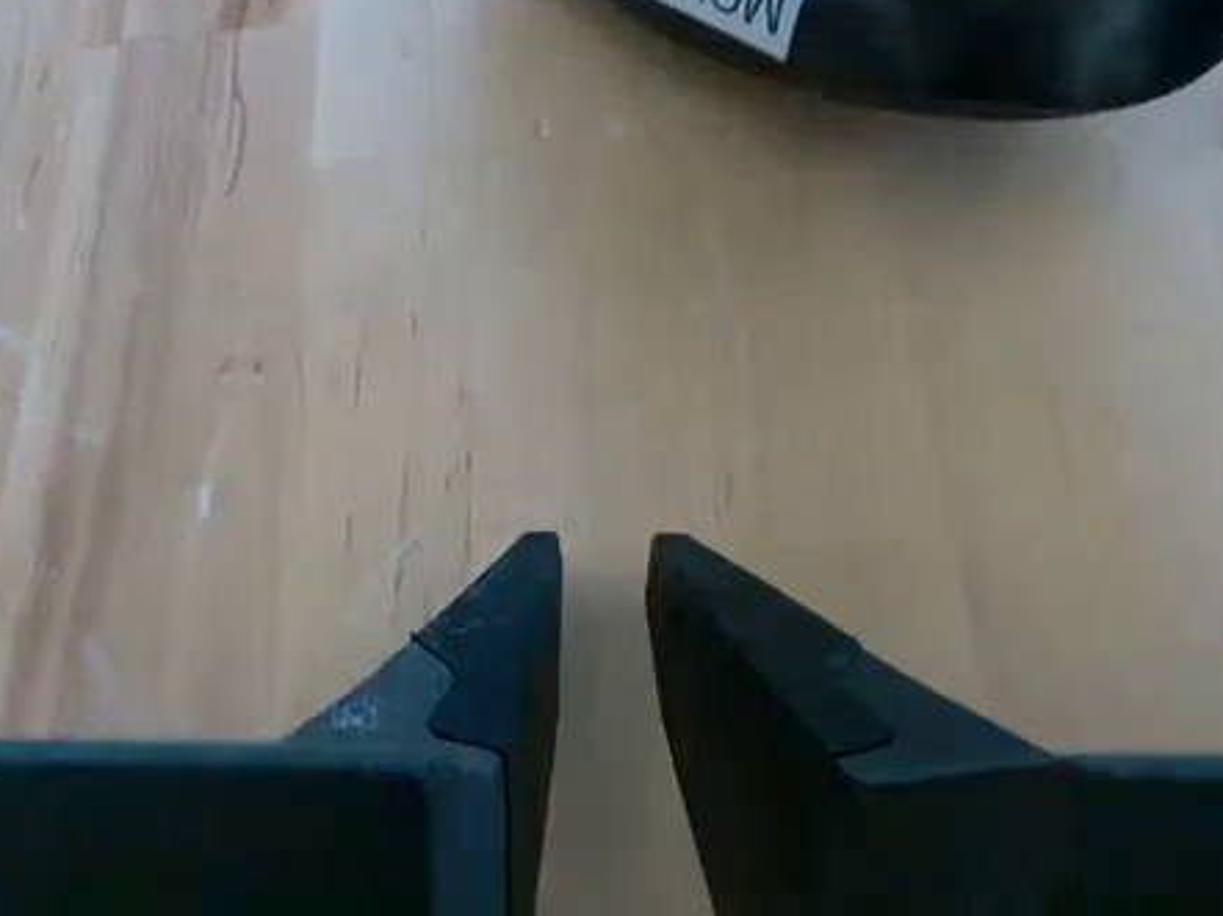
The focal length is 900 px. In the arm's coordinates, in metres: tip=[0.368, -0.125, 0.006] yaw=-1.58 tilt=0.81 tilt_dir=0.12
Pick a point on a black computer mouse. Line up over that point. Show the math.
Black computer mouse: at (969, 17)
Going straight down, the gripper lands at: (604, 590)
Error right in the picture ~ 0.048 m
Error up in the picture ~ 0.059 m
Picture right, in the arm's axes = (cos(yaw), sin(yaw)) = (cos(-1.58), sin(-1.58)) = (-0.009, -1.000)
Picture up, in the arm's axes = (-sin(yaw), cos(yaw)) = (1.000, -0.009)
Move = error right * picture right + error up * picture up = 0.048 * (-0.009, -1.000) + 0.059 * (1.000, -0.009) = (0.059, -0.049) m
Target = tip + move = (0.368, -0.125) + (0.059, -0.049) = (0.427, -0.174) m
Distance to move = sqrt(0.059**2 + (-0.049)**2) = 0.077 m
Lined up already (within 0.02 m)? 0.077 >= 0.02, so no
